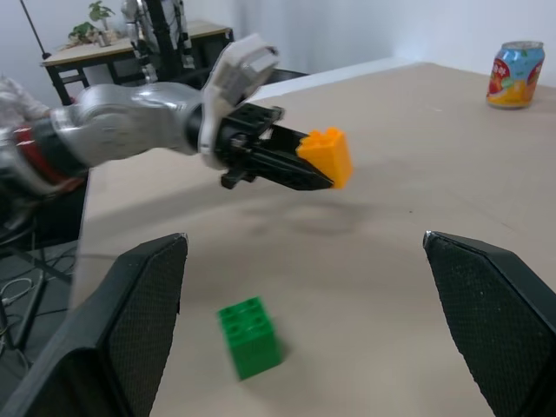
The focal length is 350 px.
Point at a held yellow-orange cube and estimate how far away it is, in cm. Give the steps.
Pixel: (325, 156)
Edge pixels: (309, 133), (352, 172)
Size in the image = sqrt((352 - 309)**2 + (172 - 133)**2) = 58 px
Physical size ~ 4.7 cm
Distance = focal length * physical size / size in the image = 350 * 4.7 / 58 = 28.4 cm
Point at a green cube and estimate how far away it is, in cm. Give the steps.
Pixel: (250, 337)
Edge pixels: (238, 303), (263, 370)
Size in the image = sqrt((263 - 238)**2 + (370 - 303)**2) = 72 px
Physical size ~ 4.4 cm
Distance = focal length * physical size / size in the image = 350 * 4.4 / 72 = 21.4 cm
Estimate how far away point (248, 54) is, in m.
0.253
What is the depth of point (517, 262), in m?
0.072
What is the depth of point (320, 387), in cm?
20.5
